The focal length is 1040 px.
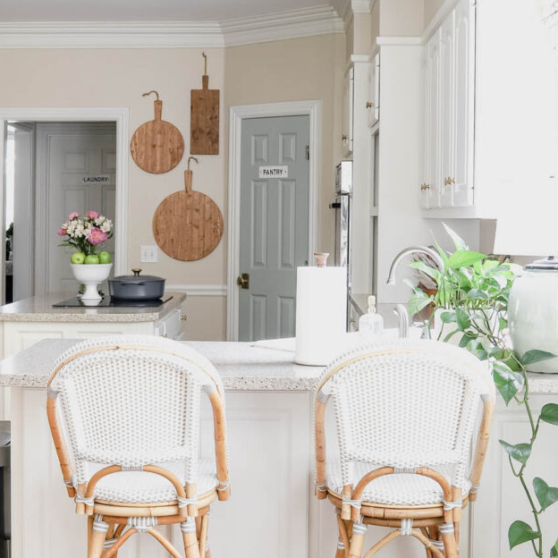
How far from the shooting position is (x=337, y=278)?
283 cm

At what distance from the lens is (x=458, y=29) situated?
391 centimetres

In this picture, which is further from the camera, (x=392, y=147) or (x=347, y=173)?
(x=392, y=147)

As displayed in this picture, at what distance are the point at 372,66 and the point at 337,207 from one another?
3.06ft

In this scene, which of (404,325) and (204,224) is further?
(204,224)

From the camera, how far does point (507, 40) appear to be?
3586 mm

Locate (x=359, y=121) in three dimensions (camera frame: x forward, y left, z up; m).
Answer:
(5.53, -0.42, 0.83)

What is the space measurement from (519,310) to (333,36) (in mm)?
3799

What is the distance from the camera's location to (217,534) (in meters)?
2.79

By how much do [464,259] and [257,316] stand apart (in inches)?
149

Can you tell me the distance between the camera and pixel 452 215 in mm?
4100

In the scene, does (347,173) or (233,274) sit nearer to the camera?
(347,173)

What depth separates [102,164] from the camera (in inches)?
319

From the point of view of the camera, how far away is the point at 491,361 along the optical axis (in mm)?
2694

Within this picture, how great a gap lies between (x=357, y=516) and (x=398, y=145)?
113 inches

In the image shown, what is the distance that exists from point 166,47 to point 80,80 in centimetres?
60

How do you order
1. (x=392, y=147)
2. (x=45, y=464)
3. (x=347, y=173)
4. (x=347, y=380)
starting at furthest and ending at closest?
1. (x=392, y=147)
2. (x=347, y=173)
3. (x=45, y=464)
4. (x=347, y=380)

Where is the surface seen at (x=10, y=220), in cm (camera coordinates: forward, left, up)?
(804, 207, 45)

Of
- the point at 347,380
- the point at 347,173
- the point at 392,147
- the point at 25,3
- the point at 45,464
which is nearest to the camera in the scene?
the point at 347,380

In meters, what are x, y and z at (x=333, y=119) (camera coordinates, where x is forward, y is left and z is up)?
(6.32, -0.33, 0.96)

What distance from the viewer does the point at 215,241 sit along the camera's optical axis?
675 centimetres

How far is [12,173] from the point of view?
8025mm

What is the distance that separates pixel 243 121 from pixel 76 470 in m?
4.56
